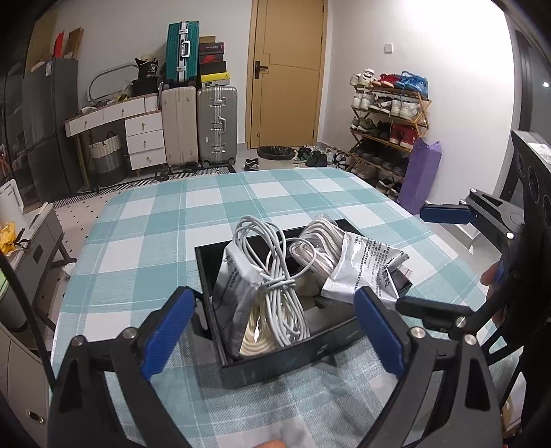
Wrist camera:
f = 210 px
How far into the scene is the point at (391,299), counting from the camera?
13.9 centimetres
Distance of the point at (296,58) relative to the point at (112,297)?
264.7 centimetres
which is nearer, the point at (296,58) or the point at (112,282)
The point at (112,282)
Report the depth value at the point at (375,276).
16.6 centimetres
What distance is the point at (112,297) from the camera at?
20.2 centimetres
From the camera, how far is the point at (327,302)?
19.7 centimetres
